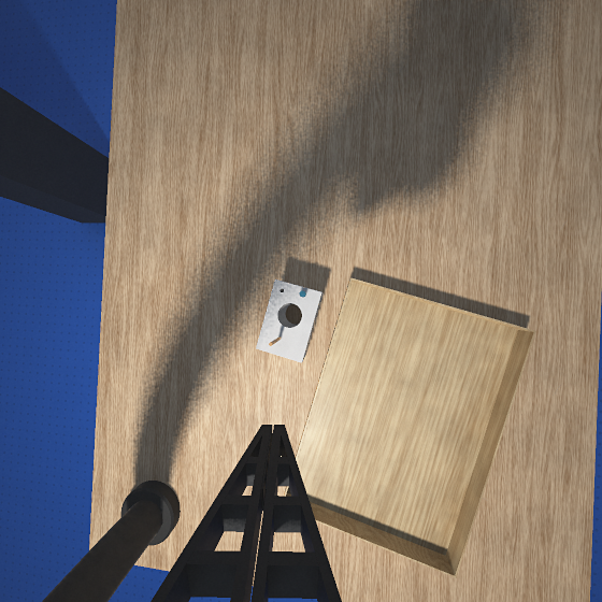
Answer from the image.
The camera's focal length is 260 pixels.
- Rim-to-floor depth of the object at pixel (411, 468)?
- 2.8 cm
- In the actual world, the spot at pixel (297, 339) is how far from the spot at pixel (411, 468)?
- 25.6 cm
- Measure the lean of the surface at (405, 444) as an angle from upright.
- 90 deg
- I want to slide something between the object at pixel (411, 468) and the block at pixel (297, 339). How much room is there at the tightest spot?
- 2.9 cm
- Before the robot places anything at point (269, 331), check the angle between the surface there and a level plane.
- 0 deg
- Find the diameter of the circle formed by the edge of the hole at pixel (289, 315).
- 3.2 cm
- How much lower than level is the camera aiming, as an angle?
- 83 deg
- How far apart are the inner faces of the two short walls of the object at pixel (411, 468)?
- 33.6 cm
